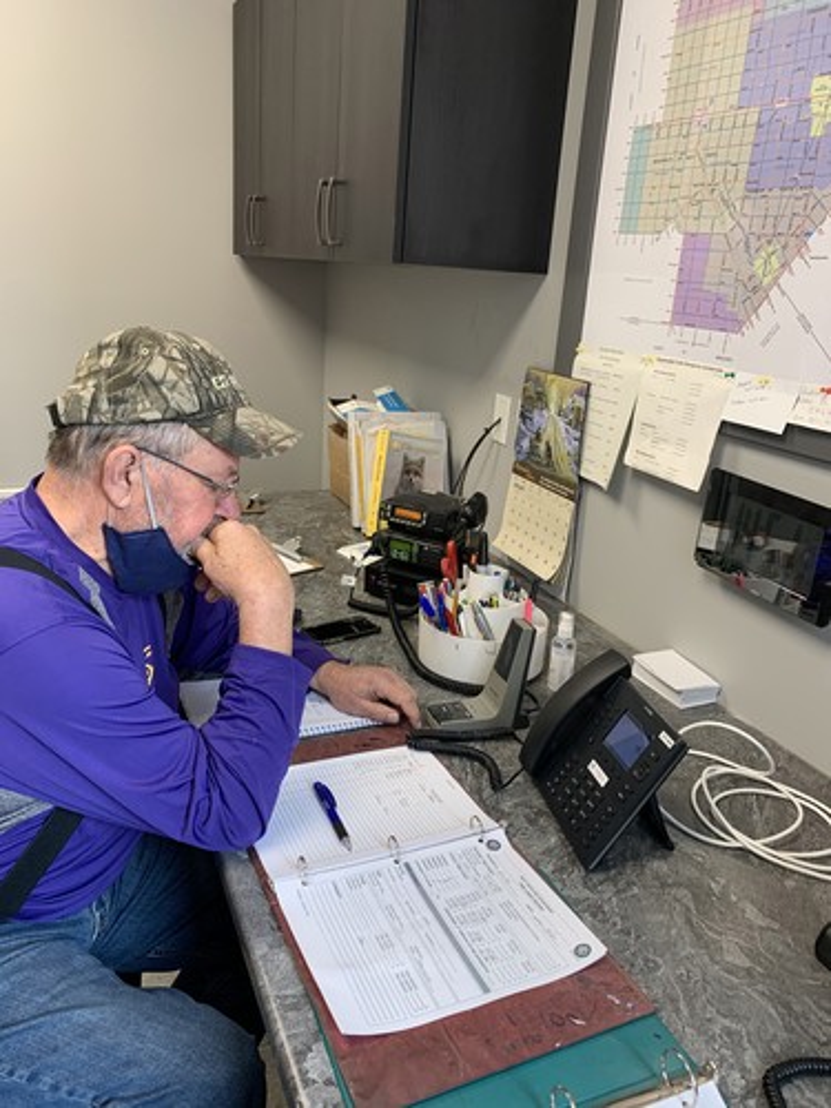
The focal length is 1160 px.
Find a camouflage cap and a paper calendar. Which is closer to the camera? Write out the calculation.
Camouflage cap: at (169, 393), depth: about 112.5 cm
Paper calendar: at (544, 475), depth: about 169.1 cm
Compare the depths: 112.5 < 169.1
Closer to the camera: camouflage cap
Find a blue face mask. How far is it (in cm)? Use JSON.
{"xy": [147, 557], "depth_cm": 114.7}
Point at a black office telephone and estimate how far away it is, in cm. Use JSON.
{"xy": [601, 756], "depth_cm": 113.8}
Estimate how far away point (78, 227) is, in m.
2.32
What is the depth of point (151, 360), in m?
1.14
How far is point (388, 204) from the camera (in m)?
1.56
